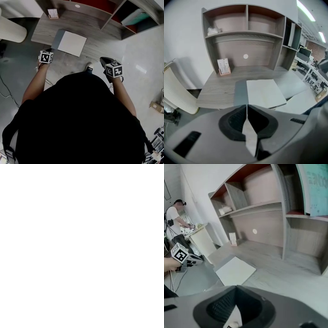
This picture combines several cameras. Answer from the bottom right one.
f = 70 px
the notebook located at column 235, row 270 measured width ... 8.5 in.
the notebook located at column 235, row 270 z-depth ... 18.2 in.
